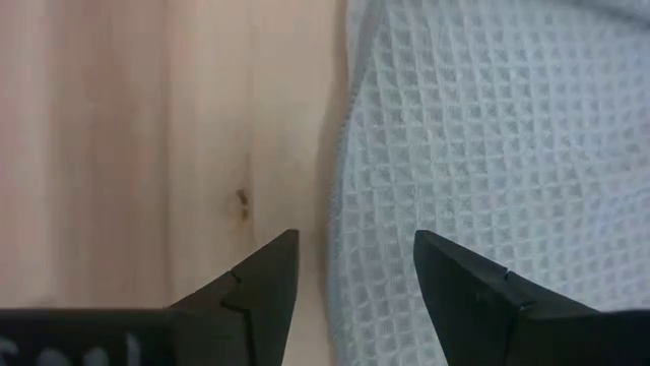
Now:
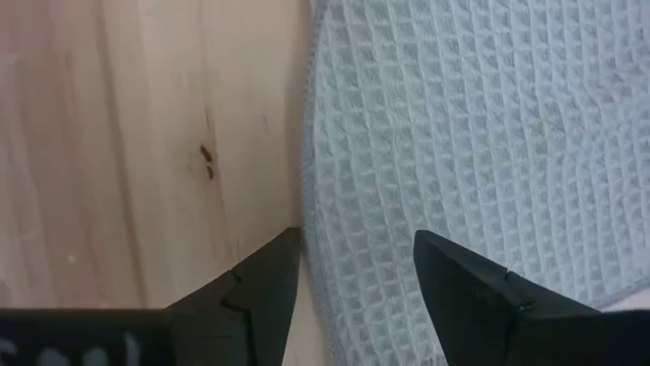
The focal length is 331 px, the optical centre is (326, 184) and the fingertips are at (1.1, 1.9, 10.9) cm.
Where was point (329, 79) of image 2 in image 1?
[360, 137]
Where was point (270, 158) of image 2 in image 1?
[299, 207]
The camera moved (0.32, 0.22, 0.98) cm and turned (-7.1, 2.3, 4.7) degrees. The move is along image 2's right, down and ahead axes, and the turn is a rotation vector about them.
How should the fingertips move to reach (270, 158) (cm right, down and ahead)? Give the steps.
In image 1: (299, 207)
Lens distortion: small
With the camera's turn undone = (299, 207) rotated by (7.1, -2.3, -4.7) degrees = (286, 169)
Disparity in x = 286 − 270 = 16 px
Pixels from centre = 286 − 326 = -40 px
Depth = (focal length × move right − pixels from centre × move ahead) ÷ disparity = (331 × 0.32 − (-40) × 0.98) ÷ 16 = (105.92 − (-39.2)) ÷ 16 = 145.12 ÷ 16 = 9.1 cm
Right of the camera = (x − centre x) × depth ÷ focal length = (270 − 326) × 9.1 ÷ 331 = -1.5 cm
Down from the camera = (y − centre y) × depth ÷ focal length = (158 − 184) × 9.1 ÷ 331 = -0.7 cm
Offset = (right, down, depth) − fingertips = (-1.5, -0.7, 9.1) − (1.1, 1.9, 10.9) = (-2.6, -2.6, -1.8) cm
Would the fingertips close on that exact spot? no
